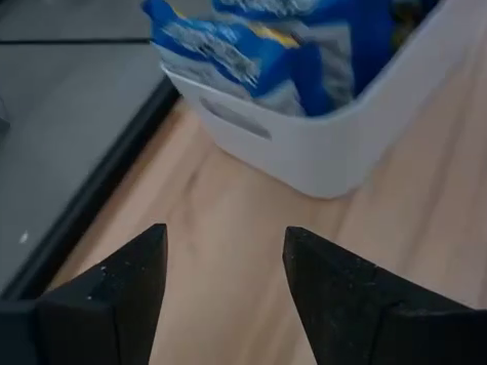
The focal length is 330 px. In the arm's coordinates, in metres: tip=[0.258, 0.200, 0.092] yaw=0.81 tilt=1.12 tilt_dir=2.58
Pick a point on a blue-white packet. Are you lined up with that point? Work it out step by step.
Blue-white packet: at (236, 57)
Where the gripper would land if lowered vertically: (290, 331)
Offset right in the image ≈ 0.010 m (measured in the arm's xy plane; from this camera angle, the point appears left of the landing spot)
Offset up in the image ≈ 0.107 m
Image right, in the arm's axes = (cos(yaw), sin(yaw)) = (cos(0.81), sin(0.81)) = (0.689, 0.724)
Image up, in the arm's axes = (-sin(yaw), cos(yaw)) = (-0.724, 0.689)
Move = offset right × image right + offset up × image up = 0.010 × (0.689, 0.724) + 0.107 × (-0.724, 0.689) = (-0.071, 0.081) m
Target = tip + move = (0.258, 0.200) + (-0.071, 0.081) = (0.187, 0.281) m
Distance to move = √((-0.071)² + 0.081²) = 0.108 m
Lined up (within 0.02 m)? 0.108 ≥ 0.02, so no
